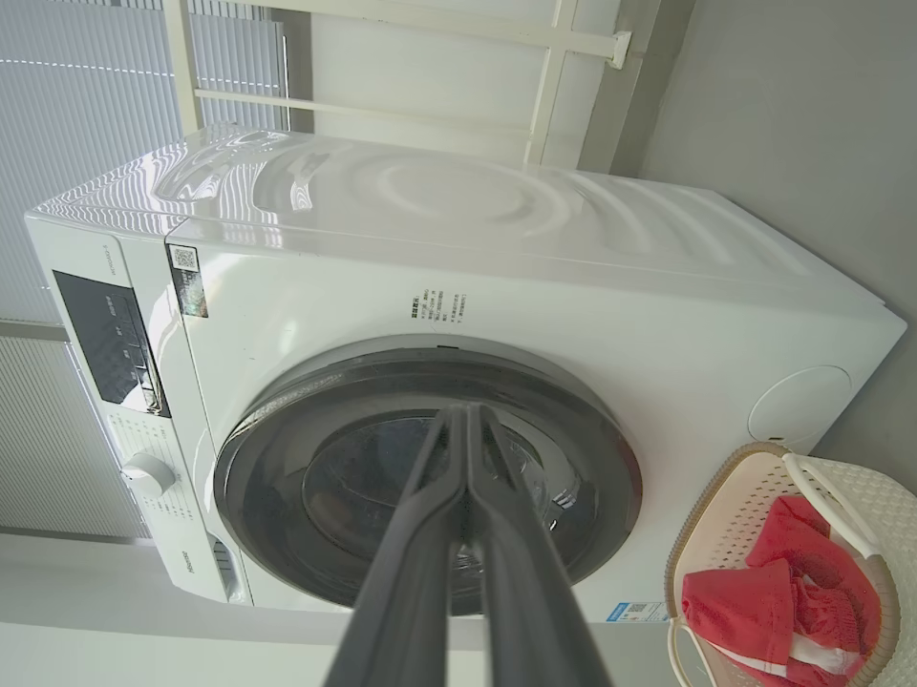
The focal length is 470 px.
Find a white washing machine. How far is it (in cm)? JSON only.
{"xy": [318, 284], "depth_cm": 40.9}
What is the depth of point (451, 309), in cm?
40.9
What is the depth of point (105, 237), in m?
0.39
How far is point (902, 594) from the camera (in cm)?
32.7
